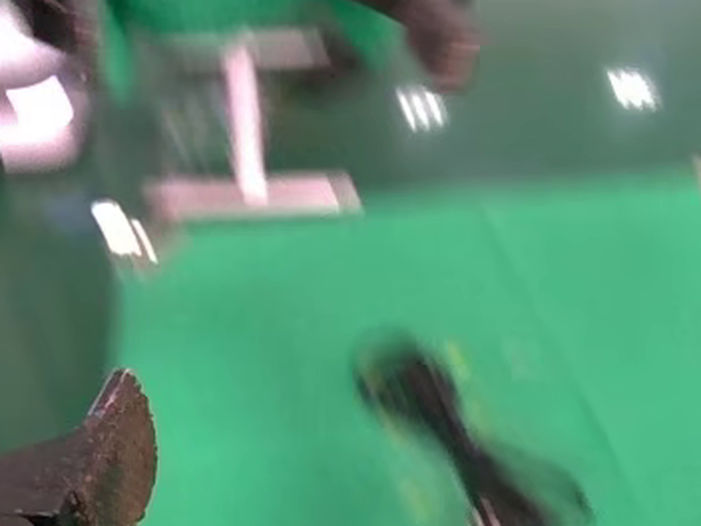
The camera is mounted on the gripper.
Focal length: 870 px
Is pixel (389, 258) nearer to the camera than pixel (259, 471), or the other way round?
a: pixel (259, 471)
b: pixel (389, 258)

a

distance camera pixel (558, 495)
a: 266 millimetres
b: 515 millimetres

b

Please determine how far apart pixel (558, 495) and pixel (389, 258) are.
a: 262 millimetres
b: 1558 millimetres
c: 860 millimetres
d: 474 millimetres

a

